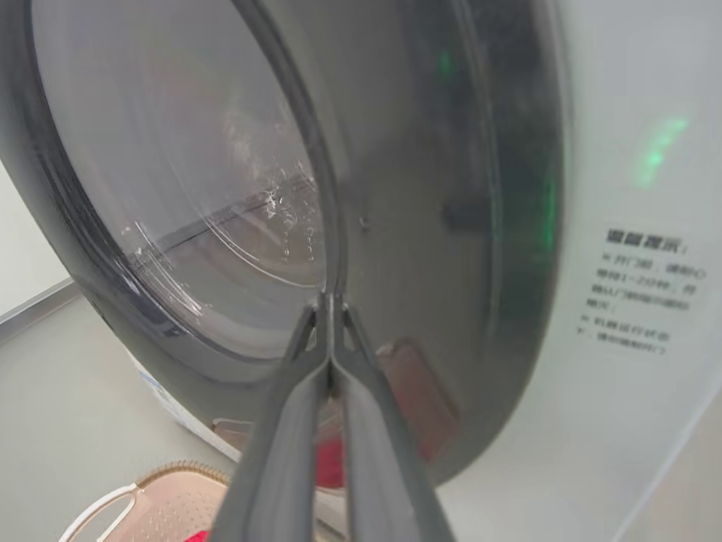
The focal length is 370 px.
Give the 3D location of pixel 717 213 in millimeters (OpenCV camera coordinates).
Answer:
(87, -14, 98)

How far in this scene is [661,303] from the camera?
115 mm

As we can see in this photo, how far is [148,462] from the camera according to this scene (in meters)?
0.533

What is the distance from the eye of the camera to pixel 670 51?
87mm

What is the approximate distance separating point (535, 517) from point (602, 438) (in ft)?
0.259

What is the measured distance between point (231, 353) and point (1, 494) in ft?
1.823

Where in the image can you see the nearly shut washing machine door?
[420, 150]

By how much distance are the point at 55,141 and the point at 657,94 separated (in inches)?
14.68

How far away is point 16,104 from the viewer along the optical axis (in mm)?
247

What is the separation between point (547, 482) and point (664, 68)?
164 millimetres

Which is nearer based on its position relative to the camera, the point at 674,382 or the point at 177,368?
the point at 674,382

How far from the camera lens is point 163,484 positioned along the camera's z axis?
379mm

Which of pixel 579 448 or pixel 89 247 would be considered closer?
pixel 579 448

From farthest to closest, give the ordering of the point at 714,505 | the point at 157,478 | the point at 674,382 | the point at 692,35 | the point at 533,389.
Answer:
the point at 714,505, the point at 157,478, the point at 533,389, the point at 674,382, the point at 692,35

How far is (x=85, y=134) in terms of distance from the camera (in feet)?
0.897

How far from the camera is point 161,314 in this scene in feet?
1.081

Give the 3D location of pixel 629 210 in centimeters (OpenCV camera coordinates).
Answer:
(7.2, -1.6, 10.7)

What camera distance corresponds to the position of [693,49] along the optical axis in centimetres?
8.5
